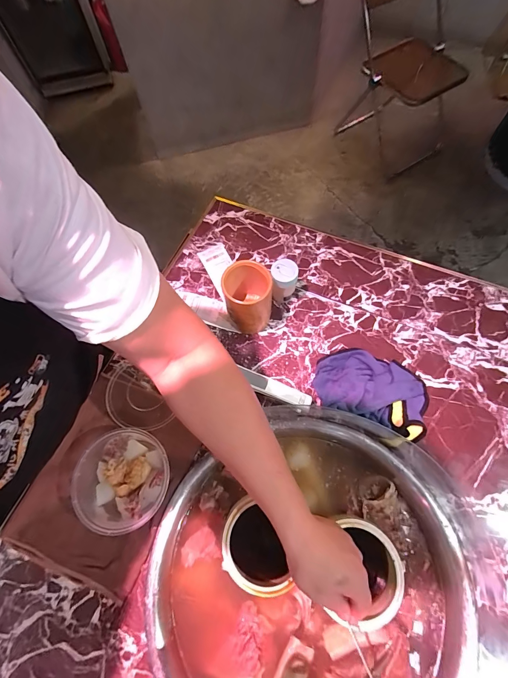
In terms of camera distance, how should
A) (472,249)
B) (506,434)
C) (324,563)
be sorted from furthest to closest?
(472,249)
(506,434)
(324,563)

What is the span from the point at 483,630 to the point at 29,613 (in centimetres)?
61.9

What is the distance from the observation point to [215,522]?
0.495 m

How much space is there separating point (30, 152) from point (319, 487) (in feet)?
1.742

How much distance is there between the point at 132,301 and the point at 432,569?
1.806 ft

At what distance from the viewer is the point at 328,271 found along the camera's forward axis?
2.095 ft

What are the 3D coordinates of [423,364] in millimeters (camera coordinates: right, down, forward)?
(301, 45, 556)

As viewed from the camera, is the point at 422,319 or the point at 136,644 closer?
the point at 136,644

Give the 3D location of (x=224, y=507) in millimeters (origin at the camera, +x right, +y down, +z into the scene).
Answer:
(-46, 267, 499)

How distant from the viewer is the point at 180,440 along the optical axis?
51.7 cm

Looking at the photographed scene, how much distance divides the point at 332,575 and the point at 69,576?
0.384 m

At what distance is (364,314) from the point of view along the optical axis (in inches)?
23.61

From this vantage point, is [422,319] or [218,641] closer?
[218,641]

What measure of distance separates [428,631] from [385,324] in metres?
0.457

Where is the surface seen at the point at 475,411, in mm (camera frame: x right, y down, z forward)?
(370, 121, 523)

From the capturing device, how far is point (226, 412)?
12.78 inches

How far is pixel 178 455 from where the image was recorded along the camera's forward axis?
50.8cm

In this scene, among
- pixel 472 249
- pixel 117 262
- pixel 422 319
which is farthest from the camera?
pixel 472 249

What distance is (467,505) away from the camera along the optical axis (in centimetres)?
47.1

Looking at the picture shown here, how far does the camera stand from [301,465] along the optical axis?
52.2 centimetres

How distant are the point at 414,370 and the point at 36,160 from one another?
57.4 centimetres

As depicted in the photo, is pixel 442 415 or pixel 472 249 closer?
pixel 442 415

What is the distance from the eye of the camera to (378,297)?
24.14 inches
